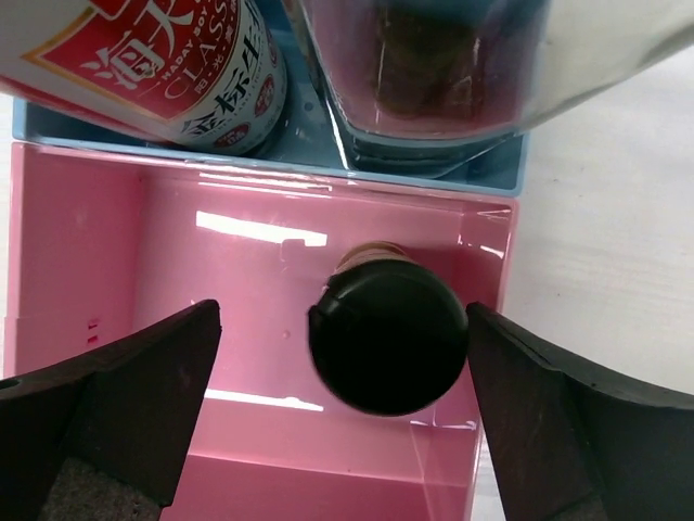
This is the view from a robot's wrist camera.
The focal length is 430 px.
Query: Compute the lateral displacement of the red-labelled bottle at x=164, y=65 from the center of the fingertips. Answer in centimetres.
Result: Probably 3.7 centimetres to the left.
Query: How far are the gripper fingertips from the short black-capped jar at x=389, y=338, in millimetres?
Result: It's 45 millimetres.
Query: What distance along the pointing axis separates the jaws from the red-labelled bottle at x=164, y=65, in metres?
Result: 0.011 metres or so.
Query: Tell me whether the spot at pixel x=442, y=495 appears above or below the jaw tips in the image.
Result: In the image, the spot at pixel x=442, y=495 is below the jaw tips.
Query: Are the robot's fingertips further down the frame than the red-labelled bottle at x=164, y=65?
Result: Yes.
